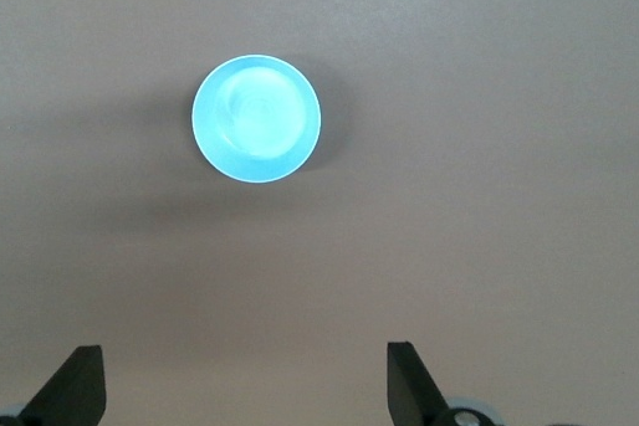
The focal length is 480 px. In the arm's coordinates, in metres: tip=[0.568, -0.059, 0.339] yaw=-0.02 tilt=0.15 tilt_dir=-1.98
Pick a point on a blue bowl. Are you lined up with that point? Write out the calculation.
Blue bowl: at (256, 118)
Where the gripper would land: (282, 152)
Gap right in the picture ≈ -0.027 m
Gap up in the picture ≈ 0.033 m
Picture right, in the arm's axes = (cos(yaw), sin(yaw)) = (cos(-0.02), sin(-0.02)) = (1.000, -0.020)
Picture up, in the arm's axes = (-sin(yaw), cos(yaw)) = (0.020, 1.000)
Move = gap right * picture right + gap up * picture up = -0.027 * (1.000, -0.020) + 0.033 * (0.020, 1.000) = (-0.026, 0.034) m
New position = tip + move = (0.568, -0.059) + (-0.026, 0.034) = (0.542, -0.025) m
Length of the move = sqrt((-0.026)^2 + 0.034^2) = 0.043 m
Lined up (within 0.02 m)? 0.043 >= 0.02, so no
